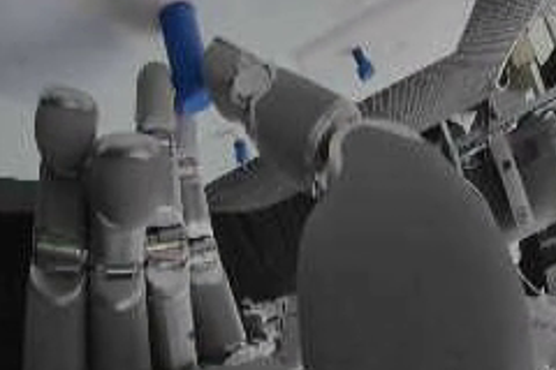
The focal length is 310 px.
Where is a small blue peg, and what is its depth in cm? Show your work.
Pixel: (184, 52)
Endpoints: (175, 3), (196, 112)
Size in the image = √((196 − 175)² + (112 − 3)²) = 111 px
Real size ≈ 4.2 cm
Depth = focal length × real size ÷ size in the image = 310 × 4.2 ÷ 111 = 11.7 cm
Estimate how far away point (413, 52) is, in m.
0.27
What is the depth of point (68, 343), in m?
0.07
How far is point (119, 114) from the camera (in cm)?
20.1
